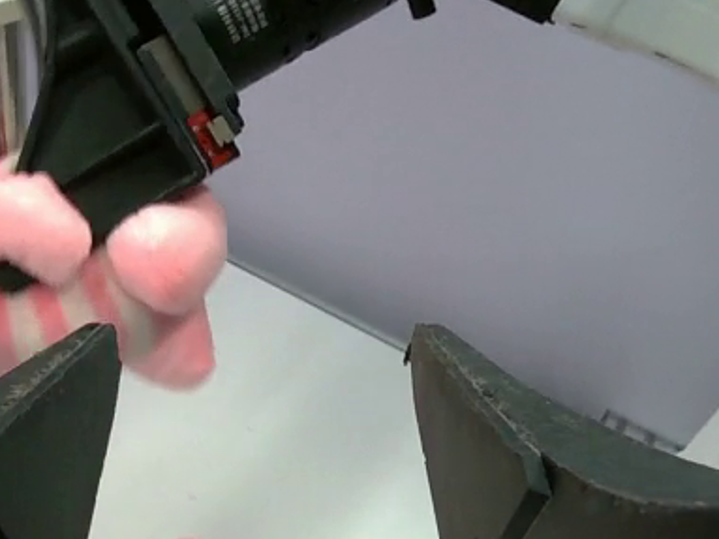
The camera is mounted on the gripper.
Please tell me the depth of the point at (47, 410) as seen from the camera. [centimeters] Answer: Estimated at 10.4 cm.
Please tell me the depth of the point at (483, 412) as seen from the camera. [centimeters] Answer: Estimated at 9.8 cm.
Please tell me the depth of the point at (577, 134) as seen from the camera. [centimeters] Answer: Estimated at 67.1 cm.
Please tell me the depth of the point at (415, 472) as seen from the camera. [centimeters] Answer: Estimated at 66.6 cm.
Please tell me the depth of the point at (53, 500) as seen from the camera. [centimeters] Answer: Estimated at 10.7 cm.
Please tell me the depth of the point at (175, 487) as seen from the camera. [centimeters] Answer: Estimated at 59.1 cm.
